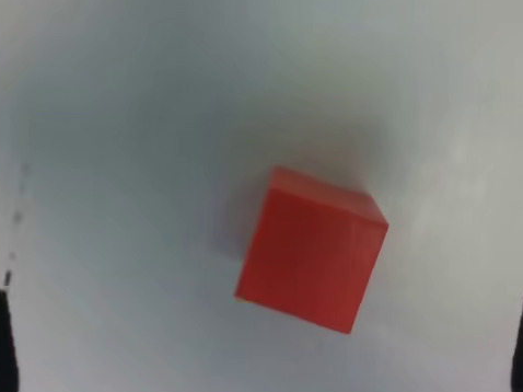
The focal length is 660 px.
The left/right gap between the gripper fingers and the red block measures 2 cm right.
